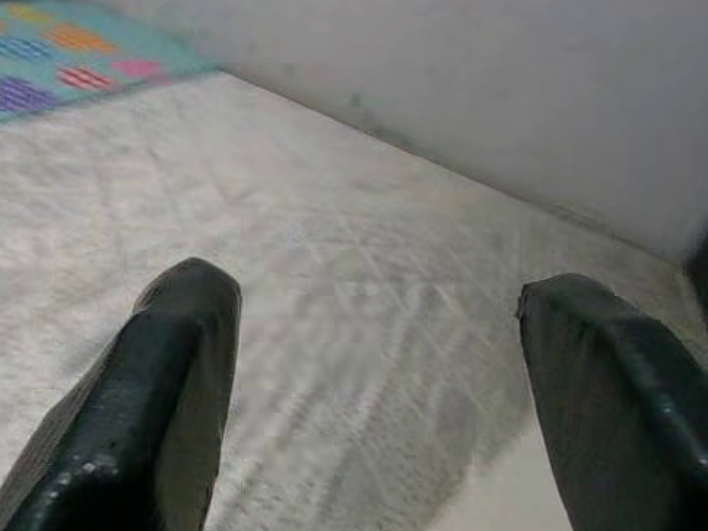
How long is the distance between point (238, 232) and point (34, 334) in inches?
13.51

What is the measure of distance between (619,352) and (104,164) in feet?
3.163

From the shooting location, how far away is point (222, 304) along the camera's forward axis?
84 mm

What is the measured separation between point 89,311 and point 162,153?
0.434 meters

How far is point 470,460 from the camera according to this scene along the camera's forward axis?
65.6cm

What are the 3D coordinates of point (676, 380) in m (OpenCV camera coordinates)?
(0.036, 0.013, 0.067)

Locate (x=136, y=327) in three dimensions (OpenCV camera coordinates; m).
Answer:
(-0.026, 0.007, 0.071)

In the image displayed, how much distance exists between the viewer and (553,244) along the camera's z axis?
121.5cm

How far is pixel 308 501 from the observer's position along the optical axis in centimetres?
54.5

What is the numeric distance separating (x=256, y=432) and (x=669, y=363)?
1.830 ft

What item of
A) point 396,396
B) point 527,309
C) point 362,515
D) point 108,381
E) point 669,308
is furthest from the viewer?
point 669,308

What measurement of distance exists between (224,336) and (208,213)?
2.760ft

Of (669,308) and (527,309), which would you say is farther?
(669,308)

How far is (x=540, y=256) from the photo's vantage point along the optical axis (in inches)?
45.26

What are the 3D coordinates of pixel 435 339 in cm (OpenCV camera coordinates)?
(11.2, 10.0, 81.9)

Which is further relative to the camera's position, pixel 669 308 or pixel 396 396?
pixel 669 308

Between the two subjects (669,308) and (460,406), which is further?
(669,308)

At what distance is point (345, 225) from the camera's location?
3.294 ft

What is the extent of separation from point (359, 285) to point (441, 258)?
0.207 m

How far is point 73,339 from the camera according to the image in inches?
24.02

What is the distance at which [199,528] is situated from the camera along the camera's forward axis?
7.7 centimetres

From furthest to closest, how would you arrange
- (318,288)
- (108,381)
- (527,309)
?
1. (318,288)
2. (527,309)
3. (108,381)

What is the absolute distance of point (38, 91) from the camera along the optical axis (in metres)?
1.060
